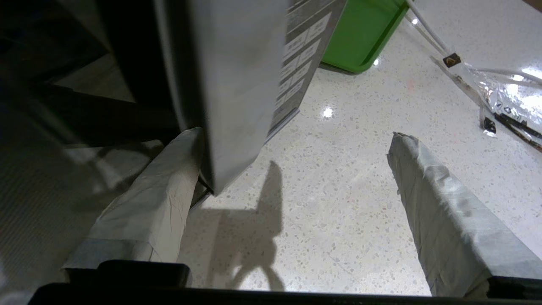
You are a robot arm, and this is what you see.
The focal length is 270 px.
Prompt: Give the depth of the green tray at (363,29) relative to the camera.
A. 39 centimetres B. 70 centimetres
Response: A

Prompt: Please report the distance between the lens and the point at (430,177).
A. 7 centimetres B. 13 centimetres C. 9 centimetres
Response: C

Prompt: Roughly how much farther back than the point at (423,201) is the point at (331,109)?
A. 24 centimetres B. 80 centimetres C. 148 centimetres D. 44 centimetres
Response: A

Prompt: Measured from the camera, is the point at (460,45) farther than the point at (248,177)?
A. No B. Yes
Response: B

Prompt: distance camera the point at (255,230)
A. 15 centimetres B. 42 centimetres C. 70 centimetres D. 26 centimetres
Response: D

